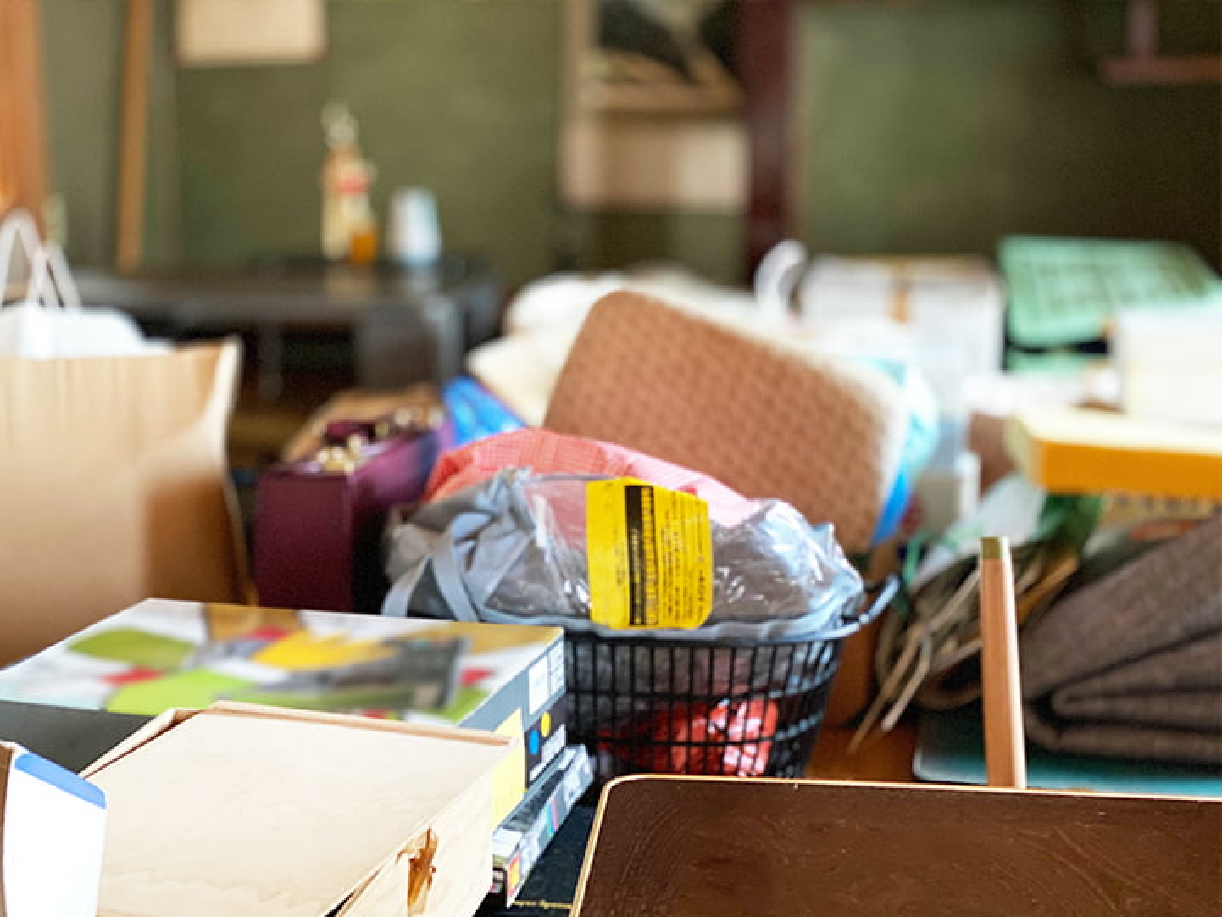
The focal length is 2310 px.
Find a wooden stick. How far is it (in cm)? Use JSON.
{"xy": [1000, 668], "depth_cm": 167.5}
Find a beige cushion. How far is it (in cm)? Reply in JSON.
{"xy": [738, 411], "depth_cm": 208.0}
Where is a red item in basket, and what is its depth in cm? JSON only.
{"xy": [695, 739], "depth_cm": 183.8}
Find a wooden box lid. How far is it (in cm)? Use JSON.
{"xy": [266, 819], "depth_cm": 145.7}
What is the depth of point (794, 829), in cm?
149.4
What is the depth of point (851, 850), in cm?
146.9
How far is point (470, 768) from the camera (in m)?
1.516
